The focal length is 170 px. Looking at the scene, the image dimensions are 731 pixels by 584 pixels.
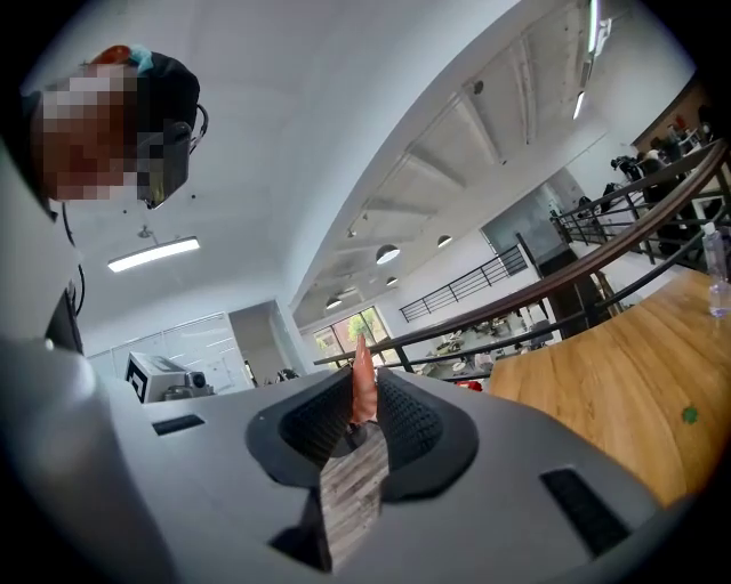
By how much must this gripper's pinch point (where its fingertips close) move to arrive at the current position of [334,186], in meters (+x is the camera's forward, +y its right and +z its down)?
(1.044, -0.227, -0.839)

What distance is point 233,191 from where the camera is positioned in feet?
5.505

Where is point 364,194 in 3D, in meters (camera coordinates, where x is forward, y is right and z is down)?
(1.106, -0.006, -0.683)

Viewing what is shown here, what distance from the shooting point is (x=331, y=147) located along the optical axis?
3.483ft

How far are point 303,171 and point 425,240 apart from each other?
512.9 centimetres

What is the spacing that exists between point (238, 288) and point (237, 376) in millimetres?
1324

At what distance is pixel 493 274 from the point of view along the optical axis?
4.425 m

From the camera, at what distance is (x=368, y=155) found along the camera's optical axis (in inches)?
33.10

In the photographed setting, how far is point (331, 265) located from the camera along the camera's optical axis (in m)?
4.859

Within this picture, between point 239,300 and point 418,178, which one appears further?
point 418,178

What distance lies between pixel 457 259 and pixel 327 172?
16.961 ft

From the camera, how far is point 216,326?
1994mm

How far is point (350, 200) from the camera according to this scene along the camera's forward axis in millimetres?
1104

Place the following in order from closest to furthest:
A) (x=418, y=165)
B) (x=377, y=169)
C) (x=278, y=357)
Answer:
1. (x=377, y=169)
2. (x=418, y=165)
3. (x=278, y=357)

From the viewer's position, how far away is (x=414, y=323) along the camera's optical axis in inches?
269.00

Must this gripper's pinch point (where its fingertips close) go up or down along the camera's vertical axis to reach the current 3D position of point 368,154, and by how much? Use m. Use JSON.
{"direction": "up", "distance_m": 0.848}

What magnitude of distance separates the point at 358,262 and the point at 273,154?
13.544 ft

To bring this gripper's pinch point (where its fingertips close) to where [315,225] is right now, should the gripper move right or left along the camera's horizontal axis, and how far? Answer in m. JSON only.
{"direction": "left", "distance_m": 0.450}

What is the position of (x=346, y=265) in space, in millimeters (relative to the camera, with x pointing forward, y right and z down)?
(5367, -603, -867)

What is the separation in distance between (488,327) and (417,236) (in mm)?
4588

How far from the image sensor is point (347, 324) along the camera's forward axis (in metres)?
6.494

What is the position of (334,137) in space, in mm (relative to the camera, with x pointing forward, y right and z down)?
(1014, -234, -1149)

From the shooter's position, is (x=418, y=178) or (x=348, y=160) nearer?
(x=348, y=160)

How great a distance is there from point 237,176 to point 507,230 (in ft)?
19.993

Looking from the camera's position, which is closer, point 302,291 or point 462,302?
point 302,291

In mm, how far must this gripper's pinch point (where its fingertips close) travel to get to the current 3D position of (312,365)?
2754

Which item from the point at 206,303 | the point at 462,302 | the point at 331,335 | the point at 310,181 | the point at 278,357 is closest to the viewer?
the point at 310,181
